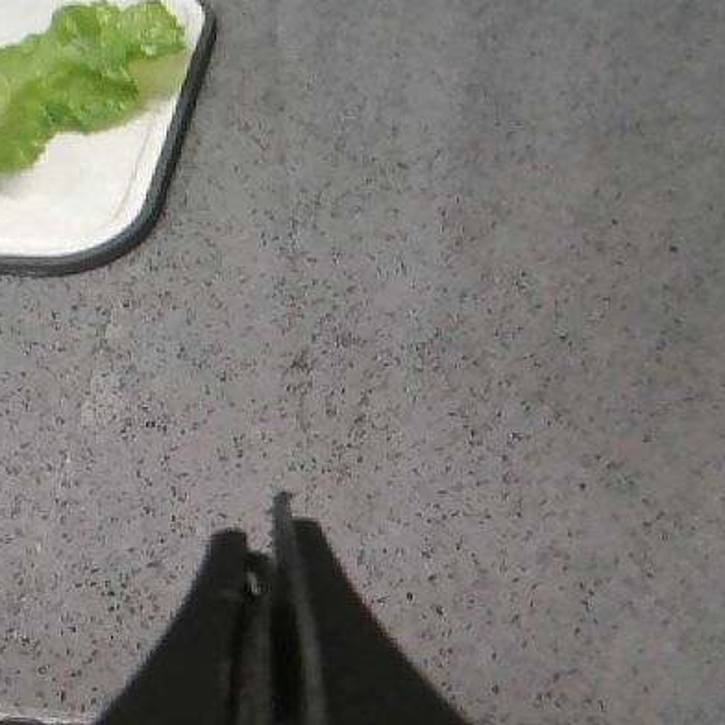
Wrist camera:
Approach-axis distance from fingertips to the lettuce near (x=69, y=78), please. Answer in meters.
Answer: 0.389 meters
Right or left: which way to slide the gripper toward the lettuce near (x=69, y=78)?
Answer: Left
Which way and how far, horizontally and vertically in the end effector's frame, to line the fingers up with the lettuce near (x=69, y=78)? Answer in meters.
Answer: 0.099 meters to the left, 0.036 meters up
